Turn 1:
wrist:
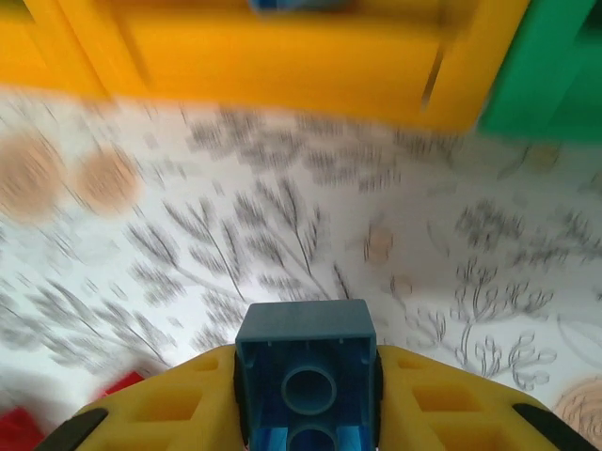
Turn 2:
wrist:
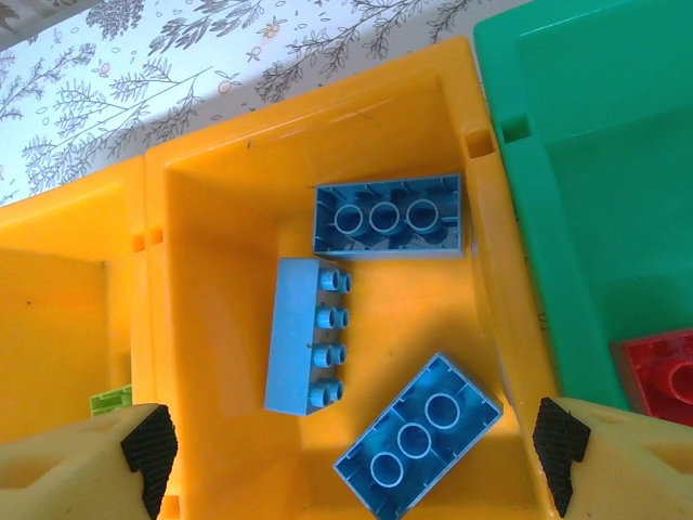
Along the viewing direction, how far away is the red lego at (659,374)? 0.135 meters
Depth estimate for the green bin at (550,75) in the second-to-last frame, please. 0.090 meters
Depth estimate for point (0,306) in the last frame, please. 0.201 meters
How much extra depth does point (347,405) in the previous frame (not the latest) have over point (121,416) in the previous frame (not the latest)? 0.023 meters
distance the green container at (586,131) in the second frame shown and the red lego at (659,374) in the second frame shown 0.097 meters
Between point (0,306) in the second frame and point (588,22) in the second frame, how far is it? 0.262 meters
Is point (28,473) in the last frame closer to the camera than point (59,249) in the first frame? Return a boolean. True
